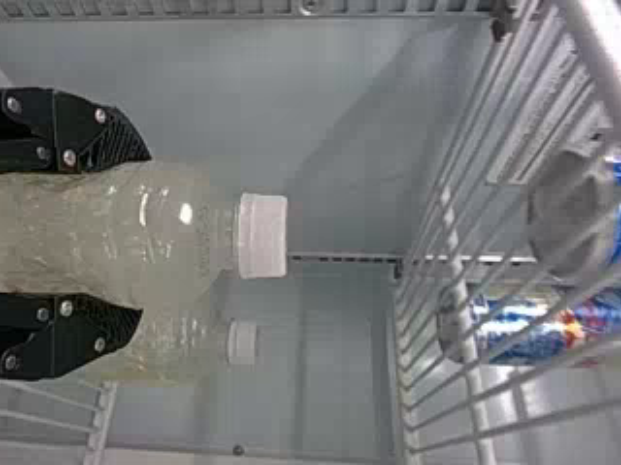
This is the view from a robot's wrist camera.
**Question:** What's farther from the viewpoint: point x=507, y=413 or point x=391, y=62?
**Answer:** Point x=507, y=413

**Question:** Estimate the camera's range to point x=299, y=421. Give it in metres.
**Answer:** 0.406 m

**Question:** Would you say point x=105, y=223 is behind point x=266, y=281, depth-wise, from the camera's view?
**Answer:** No

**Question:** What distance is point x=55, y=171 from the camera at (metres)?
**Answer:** 0.128 m

